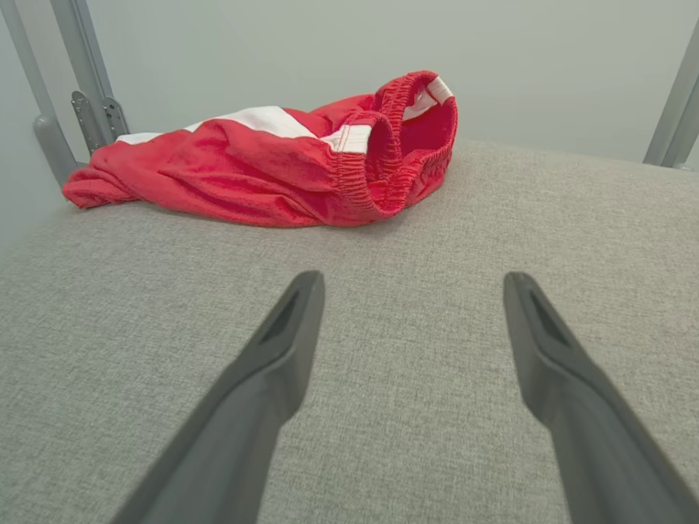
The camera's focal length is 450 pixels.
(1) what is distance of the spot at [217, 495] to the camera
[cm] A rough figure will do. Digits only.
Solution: 6
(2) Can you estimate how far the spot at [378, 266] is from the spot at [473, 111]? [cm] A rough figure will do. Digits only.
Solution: 55
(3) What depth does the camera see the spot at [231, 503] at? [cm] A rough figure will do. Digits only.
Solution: 7
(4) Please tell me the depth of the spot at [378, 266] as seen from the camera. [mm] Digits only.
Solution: 264
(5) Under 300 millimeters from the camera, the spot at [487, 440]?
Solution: yes
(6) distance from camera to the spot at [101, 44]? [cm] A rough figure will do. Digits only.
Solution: 82
